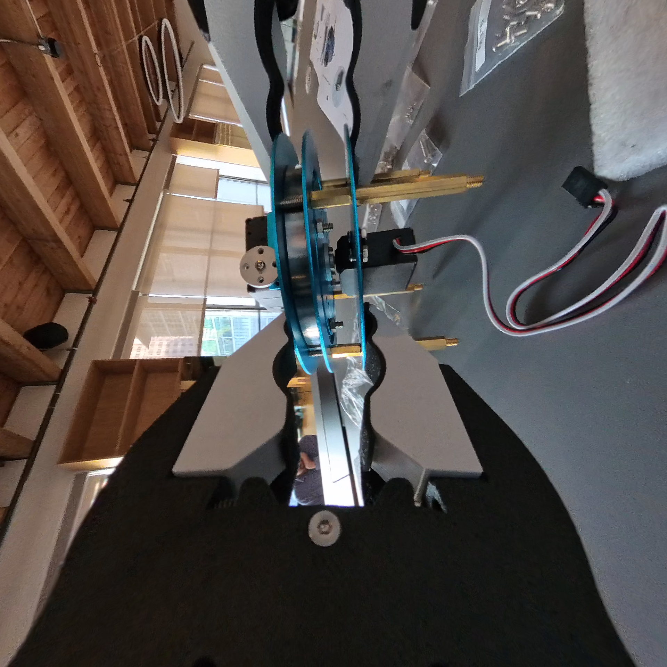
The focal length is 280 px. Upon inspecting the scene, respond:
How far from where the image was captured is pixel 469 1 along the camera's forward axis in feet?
0.52

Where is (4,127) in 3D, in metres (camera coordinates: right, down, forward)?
(-2.999, -1.879, 2.550)

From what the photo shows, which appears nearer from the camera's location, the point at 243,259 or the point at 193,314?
the point at 243,259

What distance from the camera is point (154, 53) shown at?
330.0 cm

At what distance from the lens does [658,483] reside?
8.6 cm

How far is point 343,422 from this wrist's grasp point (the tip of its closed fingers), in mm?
266

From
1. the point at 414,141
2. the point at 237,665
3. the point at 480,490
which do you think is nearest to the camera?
the point at 237,665

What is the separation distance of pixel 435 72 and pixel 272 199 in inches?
7.04

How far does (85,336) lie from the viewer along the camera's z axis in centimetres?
312.5

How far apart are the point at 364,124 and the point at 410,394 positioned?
11.1 cm

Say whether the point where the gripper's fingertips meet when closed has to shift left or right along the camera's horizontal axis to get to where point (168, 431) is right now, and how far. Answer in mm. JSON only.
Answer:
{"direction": "left", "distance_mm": 42}

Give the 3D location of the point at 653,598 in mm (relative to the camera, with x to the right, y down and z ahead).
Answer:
(99, 82, 87)

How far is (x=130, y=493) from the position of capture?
0.06 meters

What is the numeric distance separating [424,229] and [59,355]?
4003mm

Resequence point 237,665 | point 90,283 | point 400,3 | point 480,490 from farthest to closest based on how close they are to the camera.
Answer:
1. point 90,283
2. point 400,3
3. point 480,490
4. point 237,665

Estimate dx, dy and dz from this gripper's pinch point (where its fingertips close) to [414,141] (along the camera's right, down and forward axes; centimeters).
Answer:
(6.2, -13.2, 6.0)

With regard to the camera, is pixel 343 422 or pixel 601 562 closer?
pixel 601 562

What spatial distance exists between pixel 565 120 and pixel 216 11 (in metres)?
0.14

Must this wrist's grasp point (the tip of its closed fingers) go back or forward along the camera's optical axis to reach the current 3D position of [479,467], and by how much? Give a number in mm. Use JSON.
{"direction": "back", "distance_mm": 89}

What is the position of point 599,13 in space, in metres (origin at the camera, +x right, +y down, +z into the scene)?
(0.086, -0.103, 0.090)

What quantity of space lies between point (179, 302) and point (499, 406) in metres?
4.35

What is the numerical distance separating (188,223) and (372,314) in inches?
217.44

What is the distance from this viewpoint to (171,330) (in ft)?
11.80

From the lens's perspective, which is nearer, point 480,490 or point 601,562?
point 480,490

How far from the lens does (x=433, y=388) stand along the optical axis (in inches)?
3.32

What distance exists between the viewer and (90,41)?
3.39m

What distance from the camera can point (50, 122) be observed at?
3.01 m
